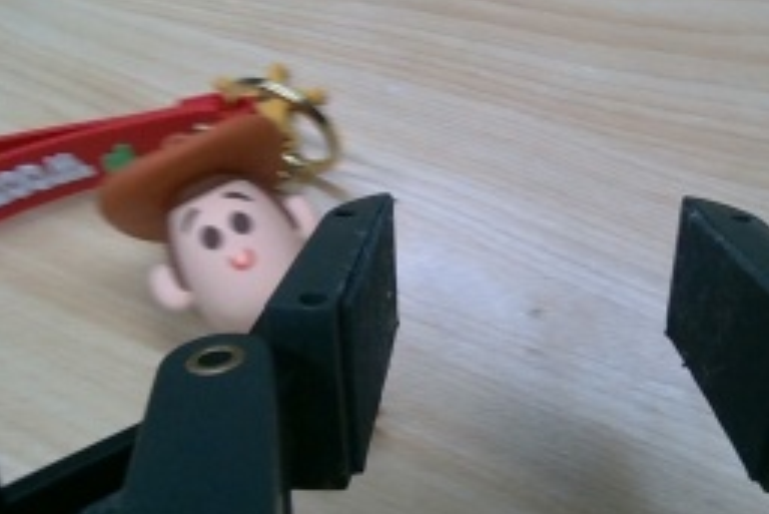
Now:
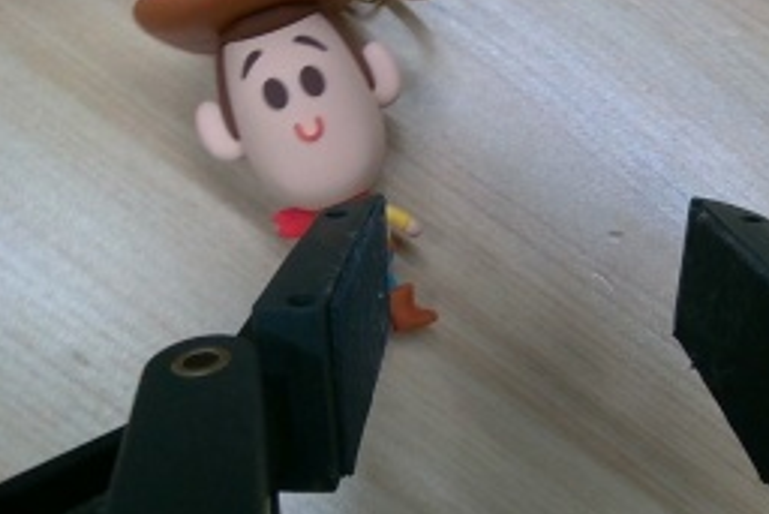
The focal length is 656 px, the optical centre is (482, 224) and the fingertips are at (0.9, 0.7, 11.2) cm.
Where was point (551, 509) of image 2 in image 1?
out of view
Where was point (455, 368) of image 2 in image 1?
[411, 464]
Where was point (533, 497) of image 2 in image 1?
out of view
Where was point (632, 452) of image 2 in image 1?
[601, 511]
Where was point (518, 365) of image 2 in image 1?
[472, 448]
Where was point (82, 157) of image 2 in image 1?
[59, 352]
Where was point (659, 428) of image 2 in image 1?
[623, 480]
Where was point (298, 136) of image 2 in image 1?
[233, 266]
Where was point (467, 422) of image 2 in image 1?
out of view
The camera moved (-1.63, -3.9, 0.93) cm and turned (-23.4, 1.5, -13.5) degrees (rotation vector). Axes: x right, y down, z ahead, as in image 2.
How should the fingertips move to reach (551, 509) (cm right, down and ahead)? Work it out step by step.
Match in image 1: out of view, so can't triangulate
Estimated depth ~ 12.2 cm
Right of the camera = (x - centre x) * depth / focal length = (551 - 482) * 12.2 / 656 = 1.3 cm
Down from the camera = (y - centre y) * depth / focal length = (509 - 224) * 12.2 / 656 = 5.3 cm
Offset = (right, down, depth) - fingertips = (1.3, 5.3, 12.2) - (0.9, 0.7, 11.2) = (0.4, 4.6, 1.0) cm
Between the fingers? no
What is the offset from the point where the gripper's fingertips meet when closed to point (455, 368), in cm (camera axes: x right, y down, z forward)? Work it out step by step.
Match in image 1: (411, 464)
Lens distortion: small
With the camera's turn undone = (411, 464) rotated by (23.4, -1.5, 13.5) degrees = (377, 165)
Parallax in y = 165 - 368 = -203 px
Pixels from centre = 165 - 224 = -59 px
Depth = (focal length * move down - pixels from centre * move ahead) / parallax = (656 * (-3.9) - (-59) * 0.93) / (-203) = (-2558.4 - (-54.87)) / (-203) = -2503.53 / (-203) = 12.3 cm
Right of the camera = (x - centre x) * depth / focal length = (455 - 482) * 12.3 / 656 = -0.5 cm
Down from the camera = (y - centre y) * depth / focal length = (368 - 224) * 12.3 / 656 = 2.7 cm
Offset = (right, down, depth) - fingertips = (-0.5, 2.7, 12.3) - (0.9, 0.7, 11.2) = (-1.4, 2.0, 1.1) cm
Between the fingers? no
